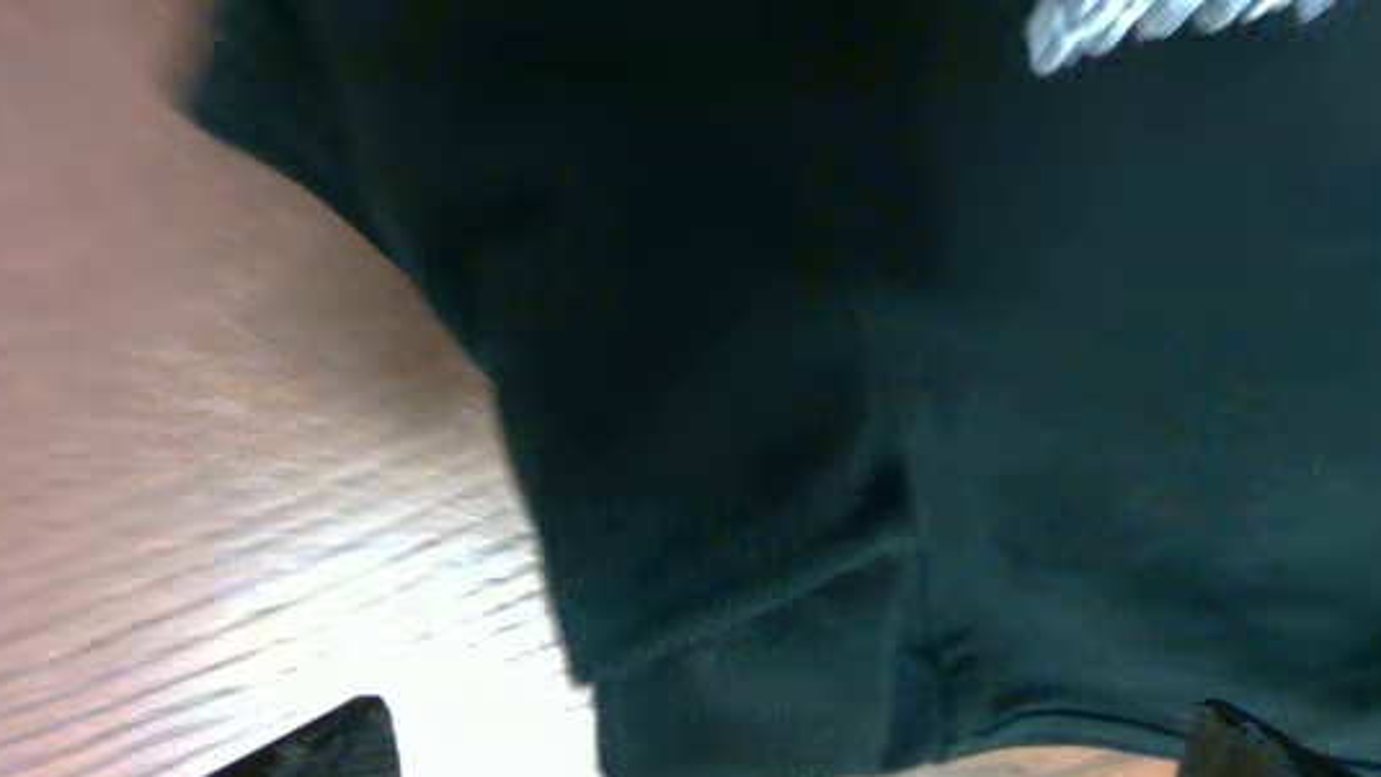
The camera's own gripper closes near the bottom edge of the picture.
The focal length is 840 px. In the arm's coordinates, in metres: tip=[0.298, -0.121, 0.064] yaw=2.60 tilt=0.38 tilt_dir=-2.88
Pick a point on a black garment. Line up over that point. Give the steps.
Black garment: pixel (1059, 396)
Going straight down, the gripper lands at: (691, 589)
Error right in the image ≈ 0.074 m
Error up in the image ≈ 0.035 m
Image right, in the arm's axes = (cos(yaw), sin(yaw)) = (cos(2.60), sin(2.60)) = (-0.857, 0.516)
Image up, in the arm's axes = (-sin(yaw), cos(yaw)) = (-0.516, -0.857)
Move = error right × image right + error up × image up = 0.074 × (-0.857, 0.516) + 0.035 × (-0.516, -0.857) = (-0.081, 0.008) m
New position = tip + move = (0.298, -0.121) + (-0.081, 0.008) = (0.217, -0.113) m
Distance to move = √((-0.081)² + 0.008²) = 0.081 m
Lined up before the move (within 0.02 m)? 0.081 ≥ 0.02, so no
